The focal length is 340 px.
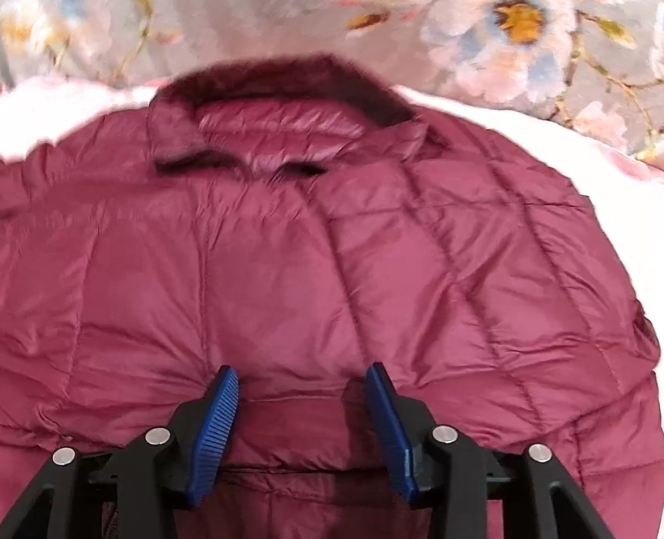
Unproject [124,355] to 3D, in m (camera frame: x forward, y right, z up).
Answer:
(0.112, -0.083, -0.034)

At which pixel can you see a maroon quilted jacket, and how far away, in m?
[279, 279], 0.152 m

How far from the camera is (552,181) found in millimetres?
211

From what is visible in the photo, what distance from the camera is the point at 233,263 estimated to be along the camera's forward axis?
0.526 ft

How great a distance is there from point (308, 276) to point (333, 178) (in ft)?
0.244

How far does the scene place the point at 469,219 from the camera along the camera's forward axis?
17.4 cm

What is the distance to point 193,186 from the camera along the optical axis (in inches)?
8.06

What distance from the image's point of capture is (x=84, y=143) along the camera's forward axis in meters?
0.235

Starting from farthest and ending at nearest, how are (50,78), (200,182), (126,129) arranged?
1. (50,78)
2. (126,129)
3. (200,182)

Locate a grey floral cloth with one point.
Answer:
(518, 24)

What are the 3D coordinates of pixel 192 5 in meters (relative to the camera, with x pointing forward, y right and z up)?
(0.287, -0.160, 0.328)

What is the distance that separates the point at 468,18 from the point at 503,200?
282 millimetres

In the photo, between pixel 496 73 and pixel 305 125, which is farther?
pixel 496 73

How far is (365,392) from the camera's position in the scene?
0.109m

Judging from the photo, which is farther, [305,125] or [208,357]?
[305,125]

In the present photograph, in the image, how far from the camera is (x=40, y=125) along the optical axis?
0.891 ft

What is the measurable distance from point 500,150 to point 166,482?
0.937 ft

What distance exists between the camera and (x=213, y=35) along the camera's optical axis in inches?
12.84

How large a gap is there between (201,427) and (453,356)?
0.093 metres
